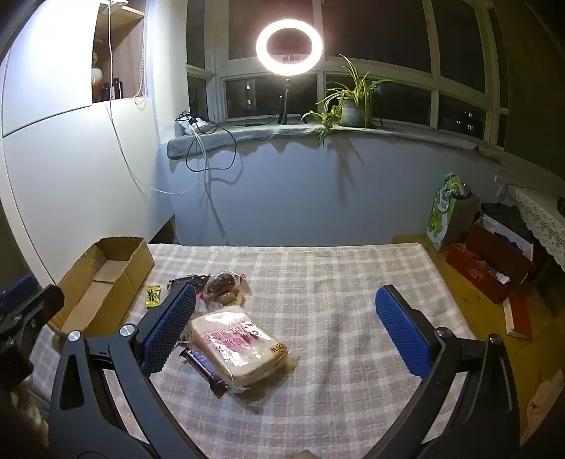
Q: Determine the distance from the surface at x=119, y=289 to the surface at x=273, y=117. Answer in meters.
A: Close to 1.408 m.
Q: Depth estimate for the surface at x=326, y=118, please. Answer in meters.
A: About 0.627 m.
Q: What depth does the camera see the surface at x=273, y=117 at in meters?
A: Its depth is about 1.383 m.
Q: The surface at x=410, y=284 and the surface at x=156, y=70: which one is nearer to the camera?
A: The surface at x=410, y=284.
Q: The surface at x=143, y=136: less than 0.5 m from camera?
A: no
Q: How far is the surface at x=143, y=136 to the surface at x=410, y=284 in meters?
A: Close to 0.901 m.
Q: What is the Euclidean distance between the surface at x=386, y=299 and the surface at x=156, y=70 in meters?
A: Approximately 0.998 m.
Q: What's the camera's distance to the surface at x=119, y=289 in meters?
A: Estimated at 0.273 m.
